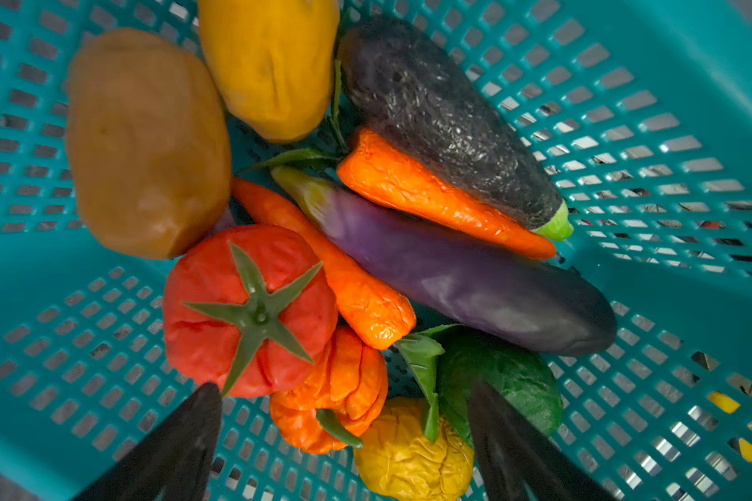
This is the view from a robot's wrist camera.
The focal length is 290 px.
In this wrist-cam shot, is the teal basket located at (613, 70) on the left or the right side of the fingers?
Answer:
Right
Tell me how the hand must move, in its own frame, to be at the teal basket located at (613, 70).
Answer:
Right 87 millimetres, then up 90 millimetres, then forward 41 millimetres
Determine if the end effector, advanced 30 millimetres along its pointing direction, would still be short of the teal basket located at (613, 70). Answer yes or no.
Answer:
Yes
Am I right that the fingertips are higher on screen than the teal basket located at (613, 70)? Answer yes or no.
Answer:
No
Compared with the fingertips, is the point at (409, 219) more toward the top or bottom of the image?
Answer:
Top
